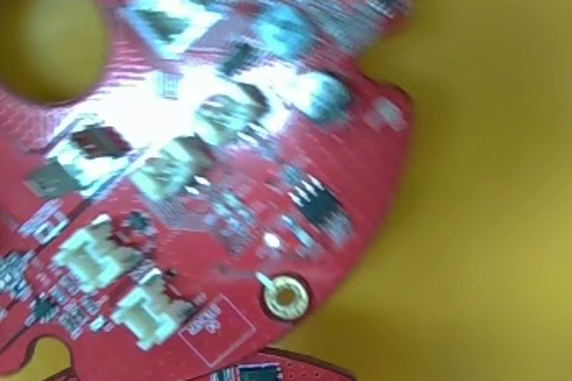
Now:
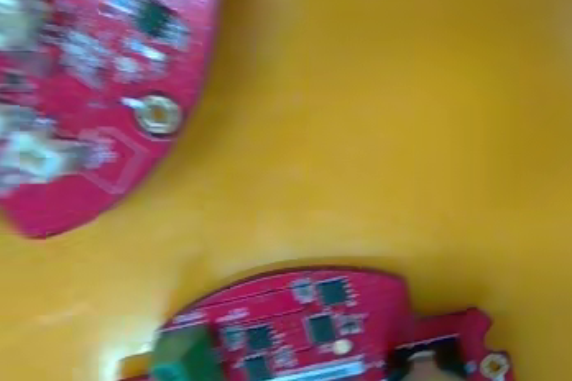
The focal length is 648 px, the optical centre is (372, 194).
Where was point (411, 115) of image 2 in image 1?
out of view
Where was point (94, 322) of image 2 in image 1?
out of view
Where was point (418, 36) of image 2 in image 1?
out of view
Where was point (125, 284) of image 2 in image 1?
out of view
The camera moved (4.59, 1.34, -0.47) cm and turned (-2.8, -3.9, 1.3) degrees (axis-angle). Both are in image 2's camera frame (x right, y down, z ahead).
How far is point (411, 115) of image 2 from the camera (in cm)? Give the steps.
In image 1: out of view, so can't triangulate
Estimated depth ≈ 12.2 cm
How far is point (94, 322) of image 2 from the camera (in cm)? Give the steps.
In image 1: out of view, so can't triangulate
Estimated depth ≈ 13.8 cm
